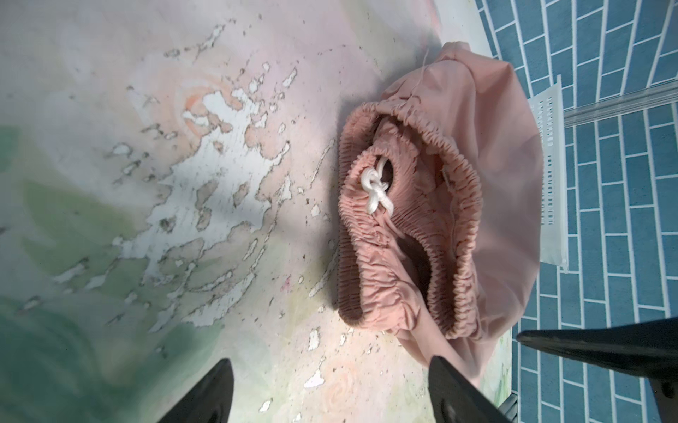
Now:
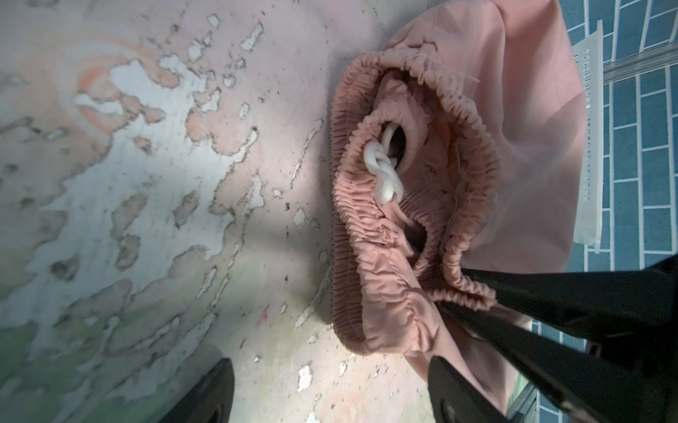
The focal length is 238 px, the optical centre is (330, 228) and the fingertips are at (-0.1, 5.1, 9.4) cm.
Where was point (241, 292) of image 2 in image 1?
[272, 261]
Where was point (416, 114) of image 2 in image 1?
[403, 151]
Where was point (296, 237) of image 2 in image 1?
[312, 226]
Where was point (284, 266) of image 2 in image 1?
[303, 247]
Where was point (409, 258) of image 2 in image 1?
[400, 258]
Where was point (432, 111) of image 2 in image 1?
[418, 146]
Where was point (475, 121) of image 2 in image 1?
[455, 154]
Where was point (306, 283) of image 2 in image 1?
[318, 263]
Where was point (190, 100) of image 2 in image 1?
[248, 119]
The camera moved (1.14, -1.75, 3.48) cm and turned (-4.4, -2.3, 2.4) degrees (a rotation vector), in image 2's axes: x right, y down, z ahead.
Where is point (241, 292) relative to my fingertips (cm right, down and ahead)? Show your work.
In image 1: (272, 261)
Lens distortion: small
With the camera's turn undone = (272, 261) rotated by (4.4, 2.3, -2.4) degrees = (283, 244)
Parallax in y = 244 − 292 = -48 px
Pixels from centre = 244 − 228 = 16 px
Depth = (focal length × move down − pixels from centre × move ahead) / parallax = (238 × (-1.75) − 16 × 3.48) / (-48) = (-416.5 − 55.68) / (-48) = -472.18 / (-48) = 9.8 cm
Right of the camera ≈ -3.7 cm
Down from the camera ≈ 2.4 cm
From the fingertips = (right, down, depth) − fingertips = (-3.7, 2.4, 9.8) − (-0.1, 5.1, 9.4) = (-3.6, -2.7, 0.4) cm
Between the fingers? no
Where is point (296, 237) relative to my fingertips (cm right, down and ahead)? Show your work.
In image 1: (312, 226)
Lens distortion: small
With the camera's turn undone = (312, 226) rotated by (4.4, 2.3, -2.4) degrees = (321, 208)
Parallax in y = 208 − 237 = -29 px
Pixels from centre = 208 − 228 = -20 px
Depth = (focal length × move down − pixels from centre × move ahead) / parallax = (238 × (-1.75) − (-20) × 3.48) / (-29) = (-416.5 − (-69.6)) / (-29) = -346.9 / (-29) = 12.0 cm
Right of the camera = (x − centre x) × depth / focal length = (296 − 330) × 12.0 / 238 = -1.7 cm
Down from the camera = (y − centre y) × depth / focal length = (237 − 228) × 12.0 / 238 = 0.5 cm
From the fingertips = (right, down, depth) − fingertips = (-1.7, 0.5, 12.0) − (-0.1, 5.1, 9.4) = (-1.6, -4.6, 2.6) cm
Between the fingers? no
